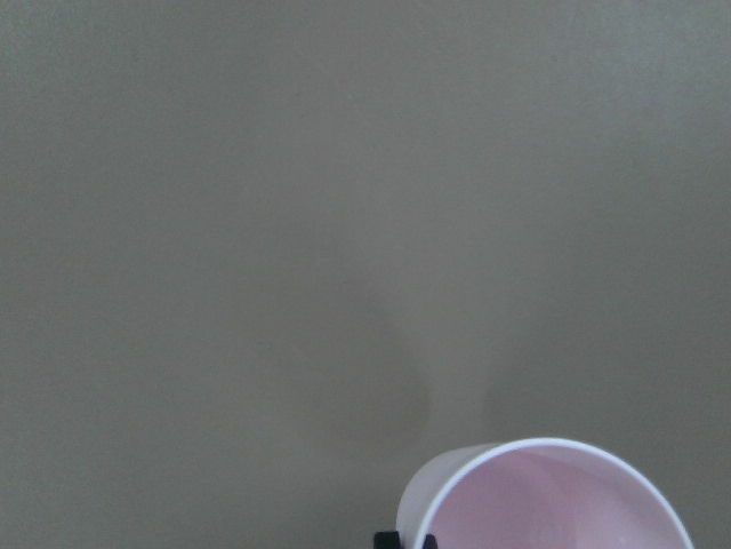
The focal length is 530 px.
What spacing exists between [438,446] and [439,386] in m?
0.03

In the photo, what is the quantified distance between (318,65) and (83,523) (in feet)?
0.75

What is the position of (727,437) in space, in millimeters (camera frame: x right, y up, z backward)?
(175, -77, -256)

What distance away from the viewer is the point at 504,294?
0.25 m

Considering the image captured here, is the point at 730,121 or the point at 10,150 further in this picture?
the point at 730,121

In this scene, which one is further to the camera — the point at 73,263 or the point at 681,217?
the point at 681,217

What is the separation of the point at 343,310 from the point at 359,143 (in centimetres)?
7.7

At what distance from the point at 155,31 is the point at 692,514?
33.8 centimetres

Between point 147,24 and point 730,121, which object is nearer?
point 147,24

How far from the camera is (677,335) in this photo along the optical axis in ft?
0.83

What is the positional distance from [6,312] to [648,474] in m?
0.30

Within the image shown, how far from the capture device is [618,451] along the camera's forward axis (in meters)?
0.25

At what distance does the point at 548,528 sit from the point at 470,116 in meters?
0.18

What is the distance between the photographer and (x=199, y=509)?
236 mm

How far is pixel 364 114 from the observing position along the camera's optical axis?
0.806 ft

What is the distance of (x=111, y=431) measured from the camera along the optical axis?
234 millimetres

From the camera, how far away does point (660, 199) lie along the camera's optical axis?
0.838ft

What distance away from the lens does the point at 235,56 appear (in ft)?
0.79

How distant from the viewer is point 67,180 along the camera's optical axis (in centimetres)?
23.5

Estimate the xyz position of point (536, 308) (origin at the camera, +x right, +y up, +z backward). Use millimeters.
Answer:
(80, -14, -250)

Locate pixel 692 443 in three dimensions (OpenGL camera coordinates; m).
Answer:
(0.157, -0.079, -0.254)
